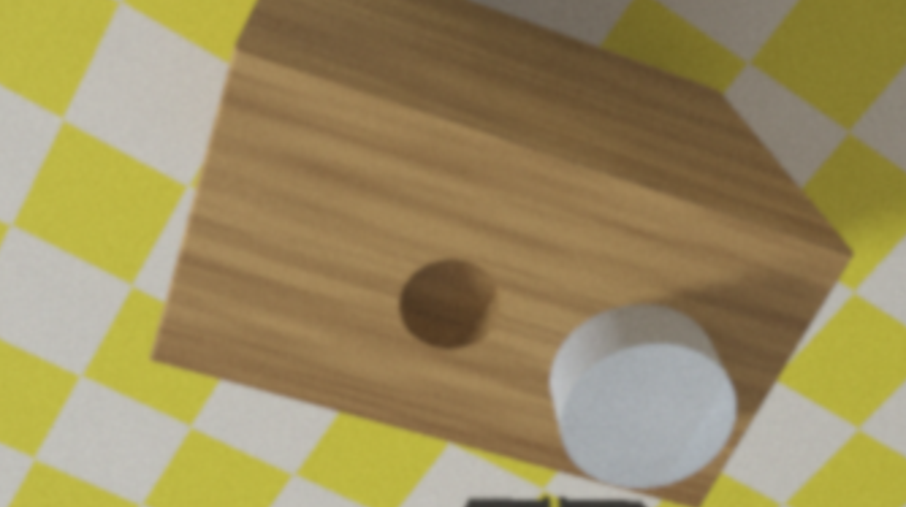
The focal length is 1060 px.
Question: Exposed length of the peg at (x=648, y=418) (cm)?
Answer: approx. 1 cm

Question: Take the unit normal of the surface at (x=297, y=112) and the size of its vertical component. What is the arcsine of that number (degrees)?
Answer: approx. 90 deg

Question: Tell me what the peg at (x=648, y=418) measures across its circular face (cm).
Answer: approx. 2 cm

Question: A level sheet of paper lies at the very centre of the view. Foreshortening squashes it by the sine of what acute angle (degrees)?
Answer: approx. 63 deg

